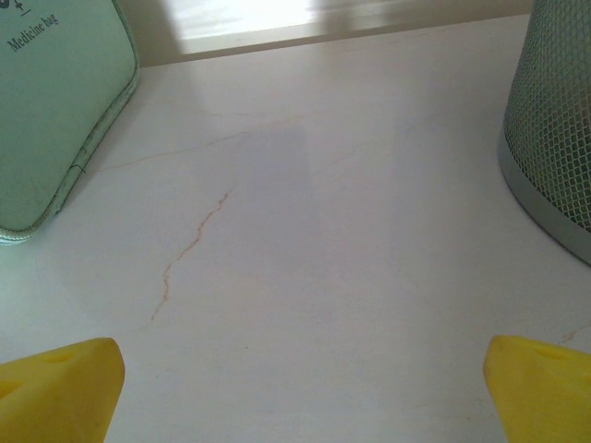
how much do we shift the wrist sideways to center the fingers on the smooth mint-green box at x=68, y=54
Left: 17 cm.
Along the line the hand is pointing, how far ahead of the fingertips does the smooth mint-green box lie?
22 cm.
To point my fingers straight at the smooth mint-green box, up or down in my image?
Up.
